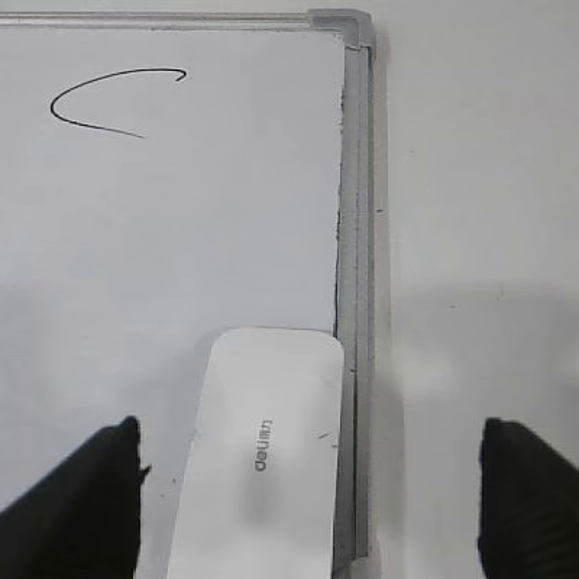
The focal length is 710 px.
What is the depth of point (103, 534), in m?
0.101
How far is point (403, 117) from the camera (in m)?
0.483
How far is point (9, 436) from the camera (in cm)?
34.0
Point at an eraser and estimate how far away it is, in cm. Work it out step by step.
Location: (259, 479)
Edges: (184, 472), (336, 485)
Apparent span = sqrt((336 - 184)^2 + (485 - 472)^2) = 153 px
True span ≈ 6.2 cm
Depth = focal length * true span / apparent span = 710 * 6.2 / 153 = 28.8 cm
